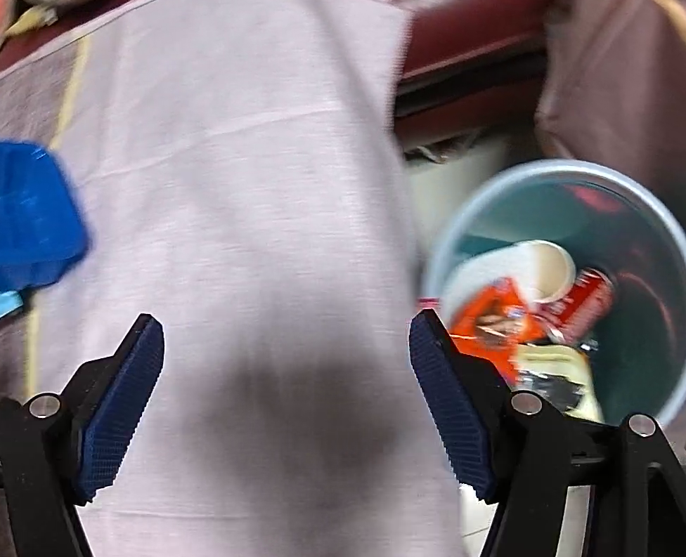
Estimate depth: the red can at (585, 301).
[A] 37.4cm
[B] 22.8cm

[A] 37.4cm

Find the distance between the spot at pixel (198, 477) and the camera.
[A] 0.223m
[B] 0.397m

[A] 0.223m

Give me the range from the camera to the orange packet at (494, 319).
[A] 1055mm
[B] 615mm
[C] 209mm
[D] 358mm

[D] 358mm

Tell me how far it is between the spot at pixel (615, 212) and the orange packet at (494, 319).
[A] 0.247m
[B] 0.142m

[B] 0.142m

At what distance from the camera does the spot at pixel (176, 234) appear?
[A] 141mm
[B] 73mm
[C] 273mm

[C] 273mm

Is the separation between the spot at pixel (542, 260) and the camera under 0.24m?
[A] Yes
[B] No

[B] No

